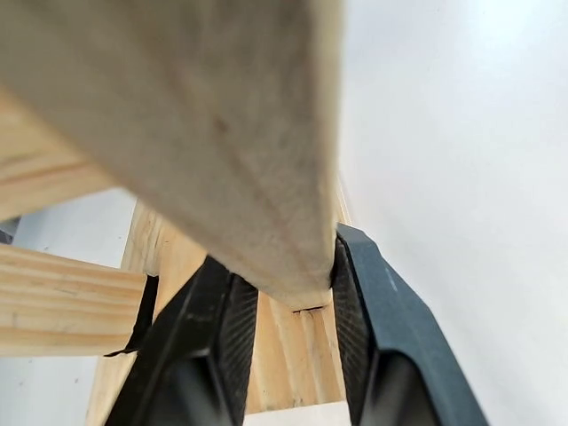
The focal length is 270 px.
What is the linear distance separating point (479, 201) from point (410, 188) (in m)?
0.032

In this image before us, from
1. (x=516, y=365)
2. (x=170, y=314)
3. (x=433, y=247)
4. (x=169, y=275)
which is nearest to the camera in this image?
(x=170, y=314)

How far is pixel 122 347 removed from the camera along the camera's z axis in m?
0.148

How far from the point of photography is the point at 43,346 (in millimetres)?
122

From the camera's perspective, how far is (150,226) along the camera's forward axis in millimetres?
208

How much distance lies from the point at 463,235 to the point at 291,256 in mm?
103

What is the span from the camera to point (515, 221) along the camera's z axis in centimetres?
12.3

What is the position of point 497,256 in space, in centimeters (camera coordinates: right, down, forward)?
(9.2, 1.6, 12.0)

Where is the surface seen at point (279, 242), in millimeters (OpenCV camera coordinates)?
(-3, 5, 60)

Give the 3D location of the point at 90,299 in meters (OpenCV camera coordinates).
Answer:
(-0.107, 0.042, 0.144)

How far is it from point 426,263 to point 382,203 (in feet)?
0.127

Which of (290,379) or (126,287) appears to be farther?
(126,287)

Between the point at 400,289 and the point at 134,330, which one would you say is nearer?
the point at 400,289

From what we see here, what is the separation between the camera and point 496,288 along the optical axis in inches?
4.56

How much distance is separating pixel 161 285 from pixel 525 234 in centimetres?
20.1

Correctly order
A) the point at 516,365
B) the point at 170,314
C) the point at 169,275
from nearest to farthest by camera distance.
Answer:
the point at 170,314, the point at 516,365, the point at 169,275

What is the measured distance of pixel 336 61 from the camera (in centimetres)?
4.5

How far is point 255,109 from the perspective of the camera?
4.1cm

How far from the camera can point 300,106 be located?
43mm

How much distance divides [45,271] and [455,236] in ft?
0.655

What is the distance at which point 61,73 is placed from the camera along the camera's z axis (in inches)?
1.46
